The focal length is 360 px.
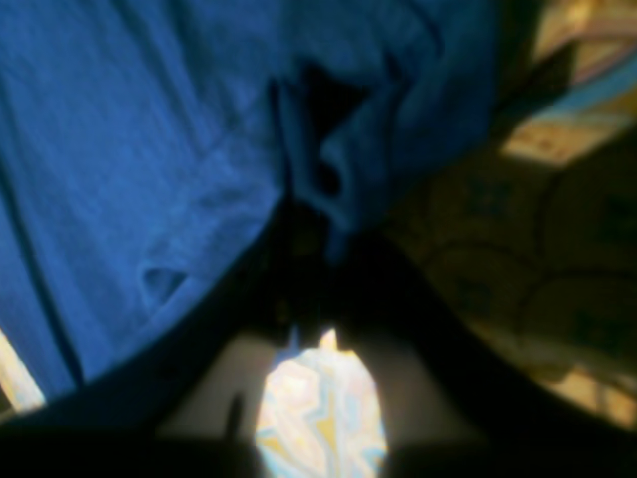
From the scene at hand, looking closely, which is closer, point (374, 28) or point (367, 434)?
point (374, 28)

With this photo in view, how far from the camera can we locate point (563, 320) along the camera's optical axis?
0.09m

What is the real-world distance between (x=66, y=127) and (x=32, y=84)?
3.4 cm

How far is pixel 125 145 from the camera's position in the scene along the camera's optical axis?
16.6 cm

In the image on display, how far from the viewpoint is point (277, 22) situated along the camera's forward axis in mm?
103

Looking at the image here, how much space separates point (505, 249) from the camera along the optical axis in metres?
0.10

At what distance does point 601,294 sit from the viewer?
3.37 inches

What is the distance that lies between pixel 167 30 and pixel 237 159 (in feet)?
0.17

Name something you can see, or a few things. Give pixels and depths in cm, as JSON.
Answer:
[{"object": "T-shirt", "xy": [94, 166], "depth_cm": 18.8}]

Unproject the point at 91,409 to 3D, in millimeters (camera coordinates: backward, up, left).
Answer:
(-48, -23, 30)

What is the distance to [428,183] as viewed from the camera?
9.4 cm

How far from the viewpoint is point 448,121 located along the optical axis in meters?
0.08

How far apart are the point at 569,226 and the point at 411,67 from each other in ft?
0.17

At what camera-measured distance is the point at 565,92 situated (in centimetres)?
7.7

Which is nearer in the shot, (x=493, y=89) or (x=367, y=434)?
(x=493, y=89)

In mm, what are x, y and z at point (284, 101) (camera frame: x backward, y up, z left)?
(-107, 40, 10)

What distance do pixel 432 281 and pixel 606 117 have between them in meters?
0.06

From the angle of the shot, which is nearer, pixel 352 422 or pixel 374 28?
pixel 374 28
